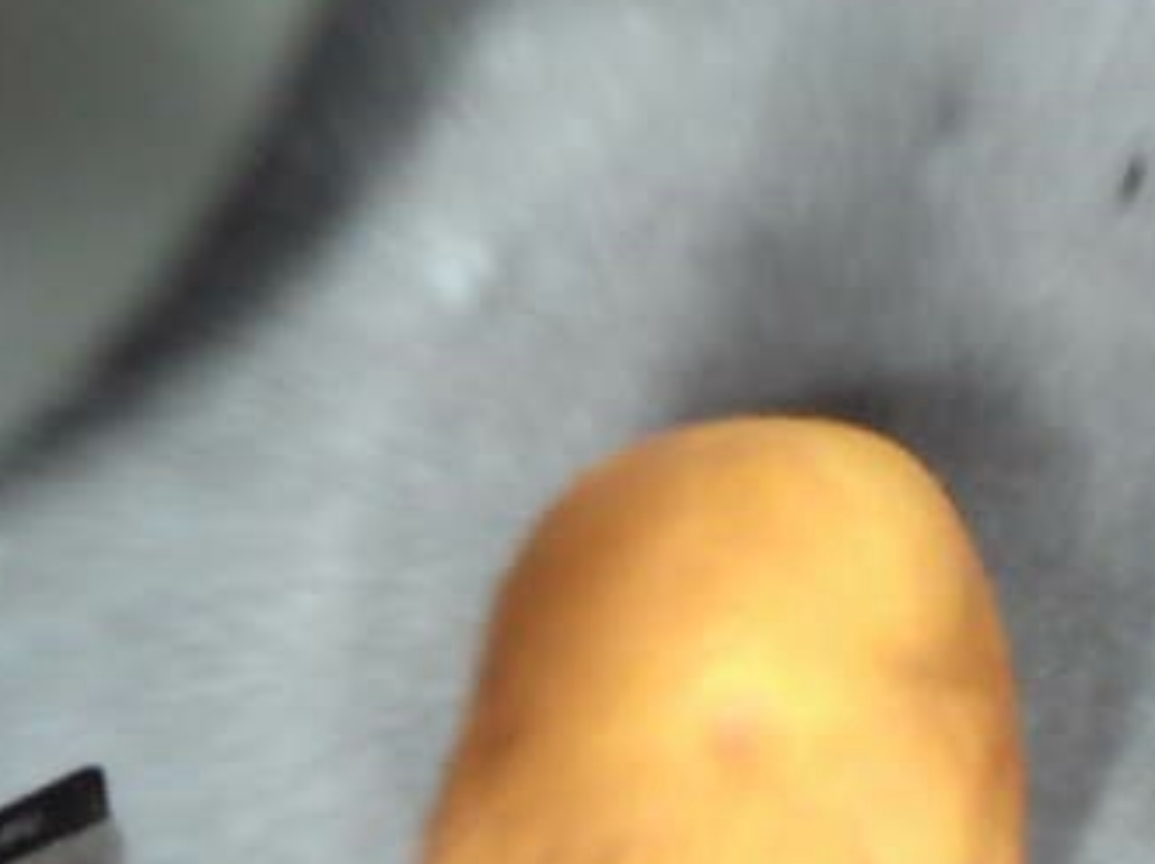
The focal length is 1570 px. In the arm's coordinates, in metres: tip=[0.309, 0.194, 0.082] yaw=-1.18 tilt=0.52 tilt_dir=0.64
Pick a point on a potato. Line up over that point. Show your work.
Potato: at (726, 830)
Spot straight below the gripper: (692, 802)
Gap right in the picture ~ 0.003 m
Gap up in the picture ~ -0.002 m
Picture right, in the arm's axes = (cos(yaw), sin(yaw)) = (cos(-1.18), sin(-1.18)) = (0.381, -0.925)
Picture up, in the arm's axes = (-sin(yaw), cos(yaw)) = (0.925, 0.381)
Move = gap right * picture right + gap up * picture up = 0.003 * (0.381, -0.925) + (-0.002) * (0.925, 0.381) = (-0.001, -0.004) m
Target = tip + move = (0.309, 0.194) + (-0.001, -0.004) = (0.308, 0.190) m
Length of the move = sqrt((-0.001)**2 + (-0.004)**2) = 0.004 m
Lined up before the move (within 0.02 m)? 0.004 < 0.02, so yes
